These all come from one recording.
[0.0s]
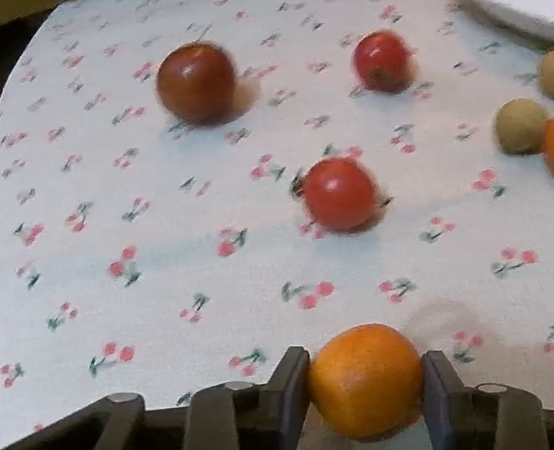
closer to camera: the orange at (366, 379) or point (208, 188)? orange at (366, 379)
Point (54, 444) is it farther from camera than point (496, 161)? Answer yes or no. no
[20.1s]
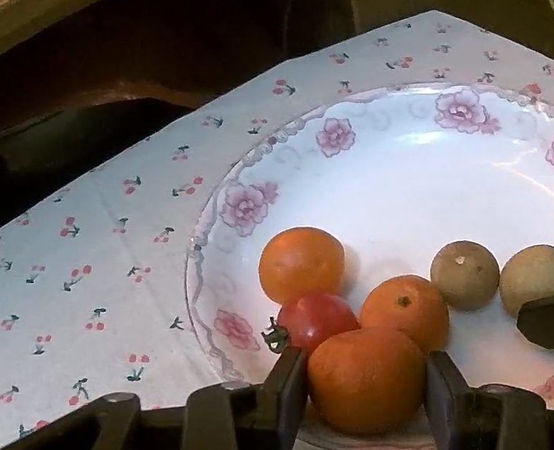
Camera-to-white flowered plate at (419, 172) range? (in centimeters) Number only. 23.8
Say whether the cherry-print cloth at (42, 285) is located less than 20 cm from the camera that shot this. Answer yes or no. no
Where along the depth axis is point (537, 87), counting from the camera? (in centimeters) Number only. 27.4
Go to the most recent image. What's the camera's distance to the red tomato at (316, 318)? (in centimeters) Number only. 17.0
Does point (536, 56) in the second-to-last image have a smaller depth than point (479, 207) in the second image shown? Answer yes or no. no
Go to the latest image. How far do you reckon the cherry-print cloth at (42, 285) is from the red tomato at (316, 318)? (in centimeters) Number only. 17.2
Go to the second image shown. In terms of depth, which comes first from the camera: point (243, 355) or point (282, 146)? point (243, 355)
